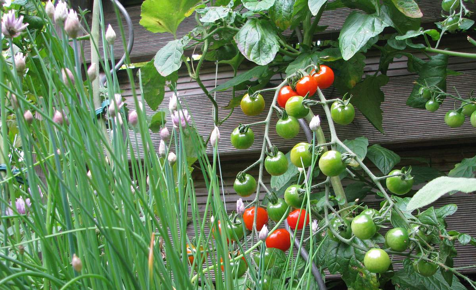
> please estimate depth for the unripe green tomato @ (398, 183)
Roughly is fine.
21 in
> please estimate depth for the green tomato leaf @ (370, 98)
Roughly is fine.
28 in
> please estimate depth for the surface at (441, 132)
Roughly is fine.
29 in
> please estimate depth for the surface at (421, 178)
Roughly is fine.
27 in
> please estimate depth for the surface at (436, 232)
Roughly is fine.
20 in
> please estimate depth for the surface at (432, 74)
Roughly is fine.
27 in
